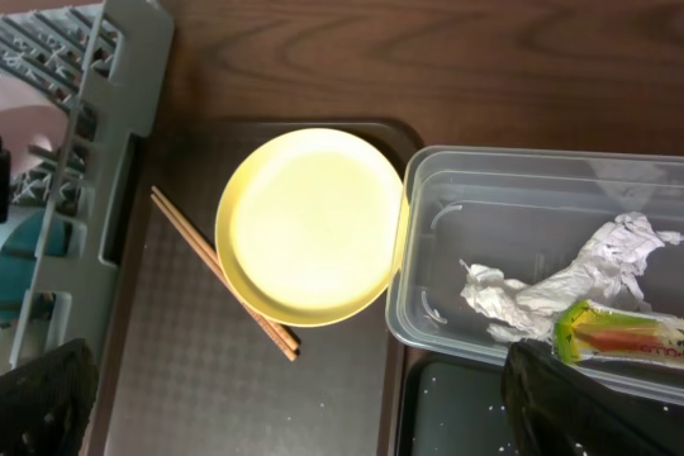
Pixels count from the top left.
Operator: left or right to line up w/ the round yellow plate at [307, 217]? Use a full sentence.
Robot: With respect to the fingers, the round yellow plate at [307, 217] is located on the right.
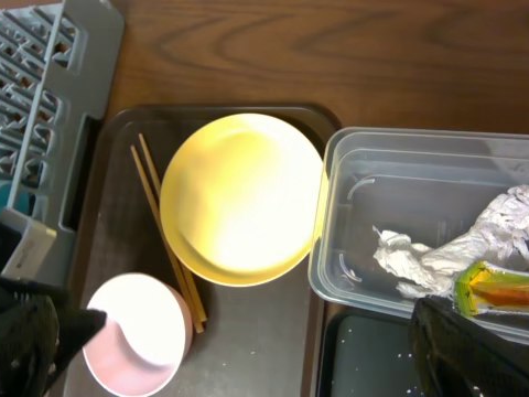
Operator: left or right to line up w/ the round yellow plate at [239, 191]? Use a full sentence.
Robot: With respect to the fingers, the round yellow plate at [239, 191] is located on the right.
